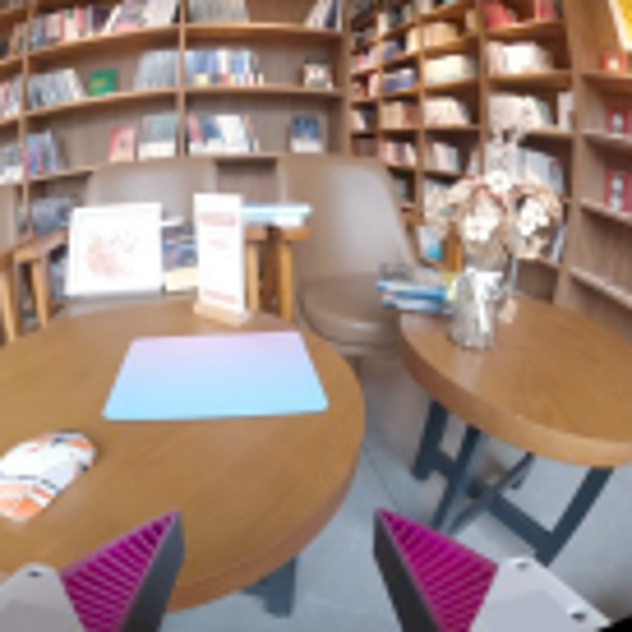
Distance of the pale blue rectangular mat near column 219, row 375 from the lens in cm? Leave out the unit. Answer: 50.3
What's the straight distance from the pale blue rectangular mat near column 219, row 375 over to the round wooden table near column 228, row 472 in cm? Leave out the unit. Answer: 17.4
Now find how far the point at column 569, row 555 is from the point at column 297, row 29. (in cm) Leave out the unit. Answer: 242.8
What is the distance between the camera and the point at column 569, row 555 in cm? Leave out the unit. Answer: 75.5
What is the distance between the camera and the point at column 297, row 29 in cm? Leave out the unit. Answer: 170.6
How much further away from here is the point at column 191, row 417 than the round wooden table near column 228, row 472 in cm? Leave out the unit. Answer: 6.9
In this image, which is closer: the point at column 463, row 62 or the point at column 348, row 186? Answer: point at column 348, row 186
